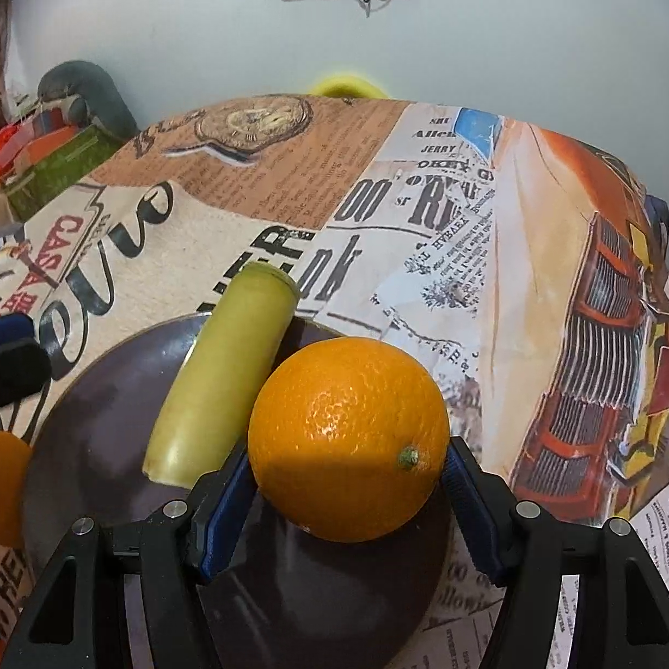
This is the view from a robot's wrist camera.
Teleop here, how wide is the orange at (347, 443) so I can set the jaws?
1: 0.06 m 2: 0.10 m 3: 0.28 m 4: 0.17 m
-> 1: 0.06 m
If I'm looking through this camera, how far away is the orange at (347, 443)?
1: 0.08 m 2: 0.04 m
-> 1: 0.08 m
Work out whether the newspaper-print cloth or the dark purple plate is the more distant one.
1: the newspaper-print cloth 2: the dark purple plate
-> 1: the newspaper-print cloth
